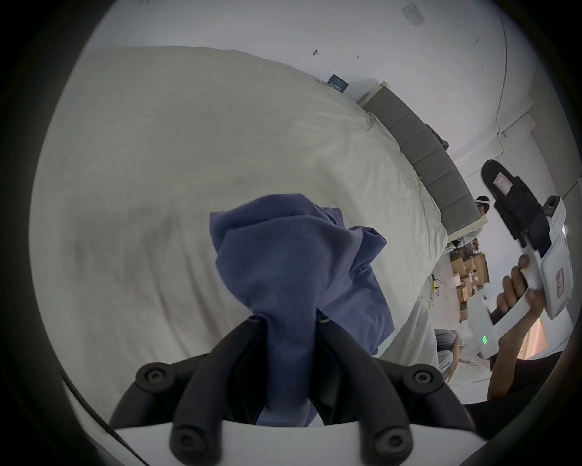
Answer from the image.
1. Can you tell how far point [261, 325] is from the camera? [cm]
8.4 centimetres.
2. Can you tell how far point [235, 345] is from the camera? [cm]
6.5 centimetres.
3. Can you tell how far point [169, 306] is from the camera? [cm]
11.2 centimetres.
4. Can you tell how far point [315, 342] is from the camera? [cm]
8.0 centimetres.
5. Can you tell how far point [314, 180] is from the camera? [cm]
27.8 centimetres.
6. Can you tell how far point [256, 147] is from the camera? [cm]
23.5 centimetres.
